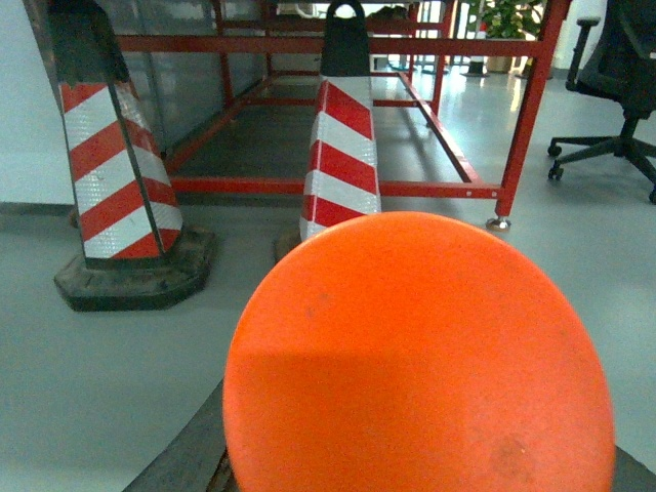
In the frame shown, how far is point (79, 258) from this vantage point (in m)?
1.085

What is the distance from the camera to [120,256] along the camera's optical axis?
1020 millimetres

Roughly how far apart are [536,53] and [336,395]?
129.2 cm

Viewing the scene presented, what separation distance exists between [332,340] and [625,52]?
195.8 centimetres

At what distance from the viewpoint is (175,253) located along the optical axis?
3.630 feet

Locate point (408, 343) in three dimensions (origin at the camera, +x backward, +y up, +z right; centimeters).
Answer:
(-6.7, -1.4, 1.2)

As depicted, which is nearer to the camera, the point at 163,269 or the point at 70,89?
the point at 70,89

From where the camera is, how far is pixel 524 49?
108.8 centimetres

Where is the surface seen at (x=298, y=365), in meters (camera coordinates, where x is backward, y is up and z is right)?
(-0.069, -0.018, -0.006)

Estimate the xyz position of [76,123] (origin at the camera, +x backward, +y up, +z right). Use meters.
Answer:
(-0.883, 0.288, -0.553)

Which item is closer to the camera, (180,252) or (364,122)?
(364,122)

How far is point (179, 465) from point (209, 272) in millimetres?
1145

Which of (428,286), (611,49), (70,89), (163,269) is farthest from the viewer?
(611,49)

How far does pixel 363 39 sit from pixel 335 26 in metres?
0.064

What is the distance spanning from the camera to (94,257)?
1.016 m

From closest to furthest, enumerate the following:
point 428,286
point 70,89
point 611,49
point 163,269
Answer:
point 428,286
point 70,89
point 163,269
point 611,49

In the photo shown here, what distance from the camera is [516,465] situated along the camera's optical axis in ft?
0.206

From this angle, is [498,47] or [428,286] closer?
[428,286]

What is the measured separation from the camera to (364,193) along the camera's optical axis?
1012 millimetres

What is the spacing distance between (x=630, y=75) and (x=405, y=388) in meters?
1.923

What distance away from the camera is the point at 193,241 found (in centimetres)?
118.2

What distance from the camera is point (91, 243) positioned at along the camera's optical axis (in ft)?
3.283

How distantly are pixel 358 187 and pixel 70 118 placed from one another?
0.644 meters
